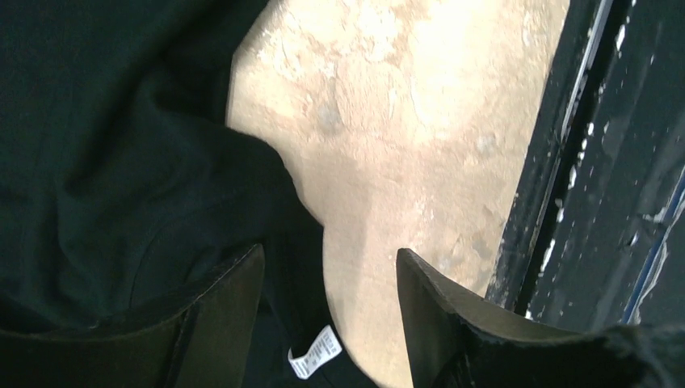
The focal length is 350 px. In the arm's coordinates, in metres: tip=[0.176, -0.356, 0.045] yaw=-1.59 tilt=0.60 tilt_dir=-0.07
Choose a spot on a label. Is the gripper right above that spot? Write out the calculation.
Label: at (324, 349)
Going straight down, the gripper lands at: (330, 227)
Error right in the image: about -0.003 m
Error up in the image: about -0.067 m
Image right, in the arm's axes = (cos(yaw), sin(yaw)) = (cos(-1.59), sin(-1.59)) = (-0.019, -1.000)
Image up, in the arm's axes = (-sin(yaw), cos(yaw)) = (1.000, -0.019)
Move = error right * image right + error up * image up = -0.003 * (-0.019, -1.000) + (-0.067) * (1.000, -0.019) = (-0.067, 0.004) m
New position = tip + move = (0.176, -0.356) + (-0.067, 0.004) = (0.109, -0.352) m
Distance to move = sqrt((-0.067)^2 + 0.004^2) = 0.067 m
Lined up (within 0.02 m)? 0.067 >= 0.02, so no
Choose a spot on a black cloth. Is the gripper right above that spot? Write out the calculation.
Black cloth: at (141, 189)
Going straight down, the gripper lands at: (330, 227)
Error right in the image: about -0.085 m
Error up in the image: about 0.023 m
Image right, in the arm's axes = (cos(yaw), sin(yaw)) = (cos(-1.59), sin(-1.59)) = (-0.019, -1.000)
Image up, in the arm's axes = (-sin(yaw), cos(yaw)) = (1.000, -0.019)
Move = error right * image right + error up * image up = -0.085 * (-0.019, -1.000) + 0.023 * (1.000, -0.019) = (0.025, 0.085) m
New position = tip + move = (0.176, -0.356) + (0.025, 0.085) = (0.201, -0.271) m
Distance to move = sqrt(0.025^2 + 0.085^2) = 0.089 m
Lined up (within 0.02 m)? 0.089 >= 0.02, so no
